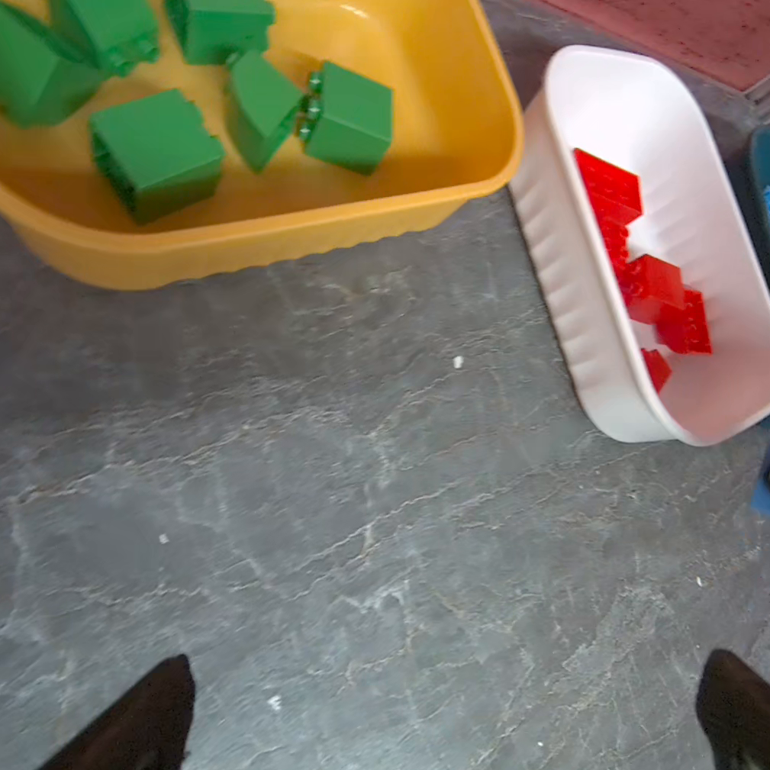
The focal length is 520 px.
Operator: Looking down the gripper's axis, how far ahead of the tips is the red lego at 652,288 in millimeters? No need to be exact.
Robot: ~287 millimetres
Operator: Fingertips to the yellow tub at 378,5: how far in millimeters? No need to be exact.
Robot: ~345 millimetres
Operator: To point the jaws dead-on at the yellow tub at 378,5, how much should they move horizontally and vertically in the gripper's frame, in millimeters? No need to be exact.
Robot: 36 millimetres to the left, 141 millimetres up
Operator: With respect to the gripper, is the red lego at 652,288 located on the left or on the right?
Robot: right
